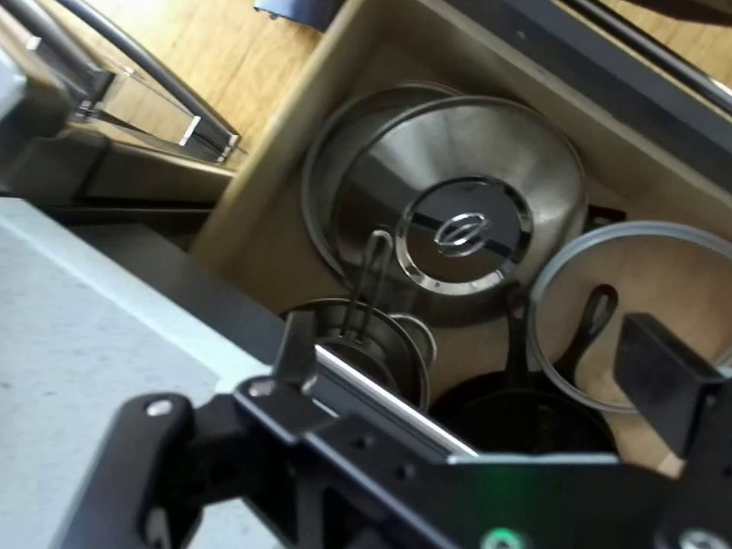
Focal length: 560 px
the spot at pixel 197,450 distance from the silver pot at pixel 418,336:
61.0 cm
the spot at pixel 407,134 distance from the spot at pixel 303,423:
55.2 cm
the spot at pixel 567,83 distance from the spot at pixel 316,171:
30.9 cm
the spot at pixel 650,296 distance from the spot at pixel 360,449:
72.9 cm
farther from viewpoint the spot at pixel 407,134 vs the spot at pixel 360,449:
the spot at pixel 407,134
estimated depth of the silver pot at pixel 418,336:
70.7 cm
